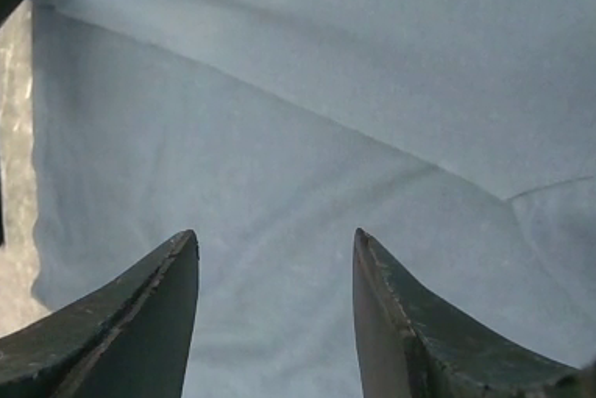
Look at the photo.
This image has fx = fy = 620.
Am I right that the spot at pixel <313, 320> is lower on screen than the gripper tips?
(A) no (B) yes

(B) yes

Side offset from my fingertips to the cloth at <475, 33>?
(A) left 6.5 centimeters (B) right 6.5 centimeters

(B) right 6.5 centimeters

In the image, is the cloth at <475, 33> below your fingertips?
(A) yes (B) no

(B) no

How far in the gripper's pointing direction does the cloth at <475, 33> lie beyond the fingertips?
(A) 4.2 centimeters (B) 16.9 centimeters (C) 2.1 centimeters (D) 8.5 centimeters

(D) 8.5 centimeters

